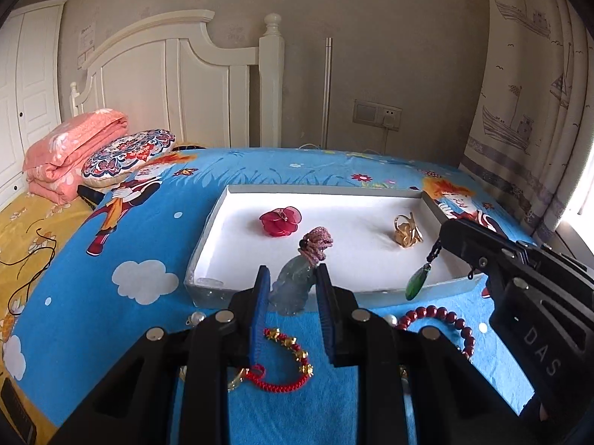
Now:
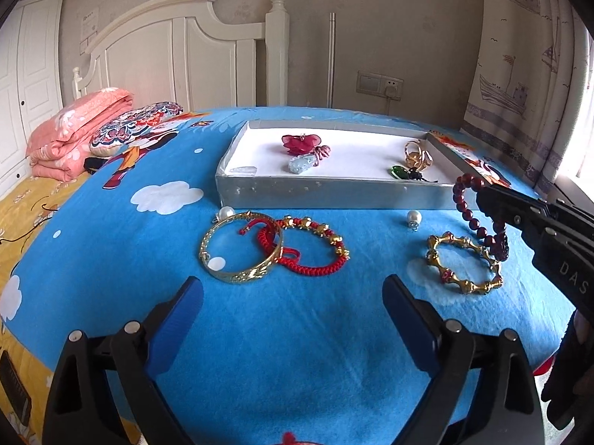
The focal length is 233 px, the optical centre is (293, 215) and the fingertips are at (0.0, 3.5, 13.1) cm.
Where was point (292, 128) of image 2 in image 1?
[273, 194]
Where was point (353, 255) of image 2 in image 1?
[317, 371]
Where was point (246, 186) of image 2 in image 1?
[215, 293]
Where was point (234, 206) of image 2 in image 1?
[207, 306]
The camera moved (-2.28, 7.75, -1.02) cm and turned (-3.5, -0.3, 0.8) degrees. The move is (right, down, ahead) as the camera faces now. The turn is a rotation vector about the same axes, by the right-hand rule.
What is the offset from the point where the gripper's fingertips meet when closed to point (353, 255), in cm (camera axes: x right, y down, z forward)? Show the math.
Same point in image 1: (317, 371)
Lens distortion: too large to triangulate
Depth by eye ≈ 16.2 cm
Right of the camera ≈ 4.3 cm
Down from the camera ≈ 2.9 cm
Offset = (right, down, depth) − fingertips = (4.3, 2.9, 16.2) − (0.0, 3.5, 13.1) = (4.3, -0.6, 3.1) cm
Would closing now pinch that exact spot? no
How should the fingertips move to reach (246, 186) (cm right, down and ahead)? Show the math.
Same point in image 1: (215, 293)
Lens distortion: too large to triangulate
Depth by eye ≈ 18.5 cm
Right of the camera = (x − centre x) × depth / focal length = (246 − 293) × 18.5 / 233 = -3.7 cm
Down from the camera = (y − centre y) × depth / focal length = (186 − 215) × 18.5 / 233 = -2.3 cm
Offset = (right, down, depth) − fingertips = (-3.7, -2.3, 18.5) − (0.0, 3.5, 13.1) = (-3.7, -5.8, 5.4) cm
Would closing now pinch that exact spot? no
